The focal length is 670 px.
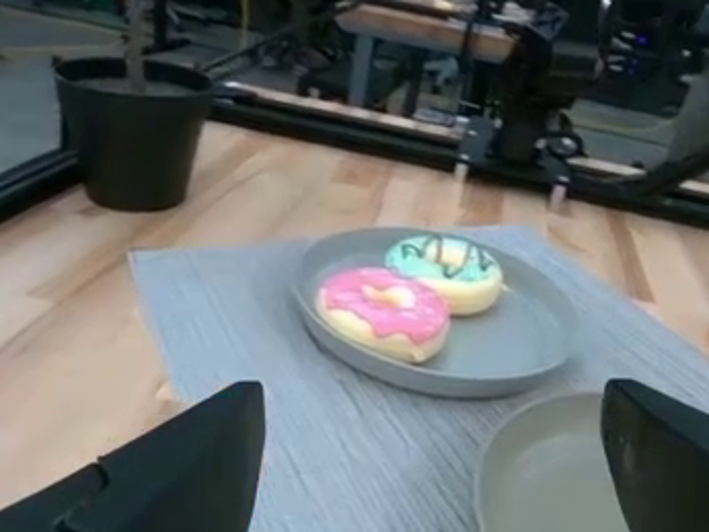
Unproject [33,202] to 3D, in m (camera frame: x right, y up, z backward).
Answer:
(-0.246, 0.049, -0.522)

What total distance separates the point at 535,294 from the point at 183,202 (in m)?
0.298

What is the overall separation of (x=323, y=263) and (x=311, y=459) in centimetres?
19.1

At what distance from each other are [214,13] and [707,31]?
4.095 m

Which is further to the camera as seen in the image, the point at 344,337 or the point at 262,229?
the point at 262,229

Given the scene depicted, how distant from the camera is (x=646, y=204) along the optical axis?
0.704m

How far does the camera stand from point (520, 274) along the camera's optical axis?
501mm

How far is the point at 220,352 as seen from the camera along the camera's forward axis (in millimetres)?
388

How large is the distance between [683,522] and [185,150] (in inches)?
19.95

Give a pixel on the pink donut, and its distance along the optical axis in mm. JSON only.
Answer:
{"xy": [379, 309], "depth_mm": 390}

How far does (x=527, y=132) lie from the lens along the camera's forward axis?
0.712 metres

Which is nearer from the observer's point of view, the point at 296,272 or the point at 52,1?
the point at 296,272

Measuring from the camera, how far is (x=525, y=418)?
0.336 meters

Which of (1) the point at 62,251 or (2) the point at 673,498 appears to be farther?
(1) the point at 62,251

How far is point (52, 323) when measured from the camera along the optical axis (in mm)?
390

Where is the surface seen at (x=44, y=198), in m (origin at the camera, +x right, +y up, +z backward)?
(-0.244, 0.053, -0.535)

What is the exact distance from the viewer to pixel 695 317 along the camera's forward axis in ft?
1.689

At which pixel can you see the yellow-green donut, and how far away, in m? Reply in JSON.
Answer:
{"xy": [446, 272], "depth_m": 0.448}

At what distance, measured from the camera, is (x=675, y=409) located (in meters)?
0.088
